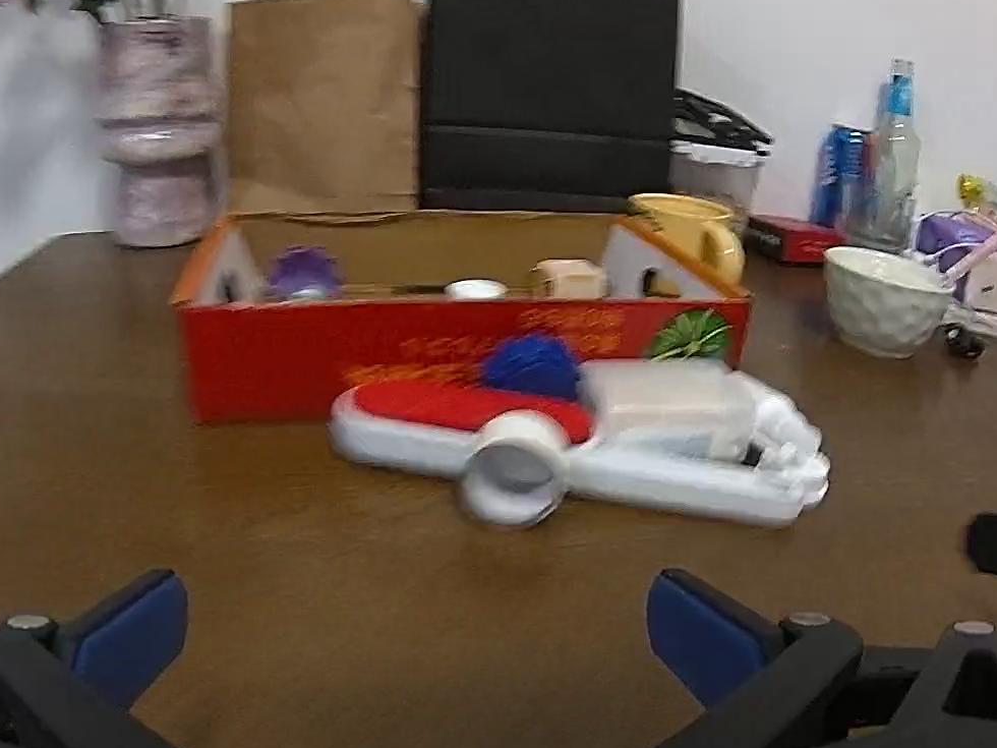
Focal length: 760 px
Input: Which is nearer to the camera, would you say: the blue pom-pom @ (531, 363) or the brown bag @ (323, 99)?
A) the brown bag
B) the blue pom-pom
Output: B
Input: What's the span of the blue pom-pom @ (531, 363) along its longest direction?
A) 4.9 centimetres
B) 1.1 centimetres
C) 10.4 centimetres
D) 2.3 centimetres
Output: A
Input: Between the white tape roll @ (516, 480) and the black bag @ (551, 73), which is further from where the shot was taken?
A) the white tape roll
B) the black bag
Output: B
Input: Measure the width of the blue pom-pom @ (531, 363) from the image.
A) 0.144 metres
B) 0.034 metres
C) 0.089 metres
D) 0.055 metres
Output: B
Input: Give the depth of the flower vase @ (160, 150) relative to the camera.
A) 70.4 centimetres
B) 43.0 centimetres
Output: A
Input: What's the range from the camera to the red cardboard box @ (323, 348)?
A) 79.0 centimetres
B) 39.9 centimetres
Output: B
